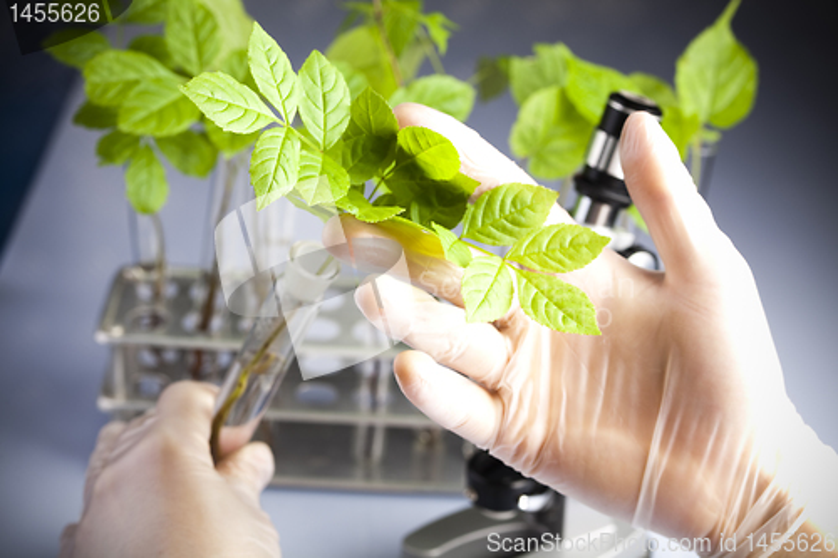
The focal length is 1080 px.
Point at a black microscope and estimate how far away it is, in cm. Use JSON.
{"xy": [486, 471], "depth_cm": 55.6}
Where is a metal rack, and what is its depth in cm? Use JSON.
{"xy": [304, 411], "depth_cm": 62.3}
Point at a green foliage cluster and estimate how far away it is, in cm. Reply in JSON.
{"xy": [396, 181], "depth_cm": 41.2}
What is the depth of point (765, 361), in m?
0.478
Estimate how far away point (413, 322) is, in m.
0.454
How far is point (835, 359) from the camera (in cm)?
50.3
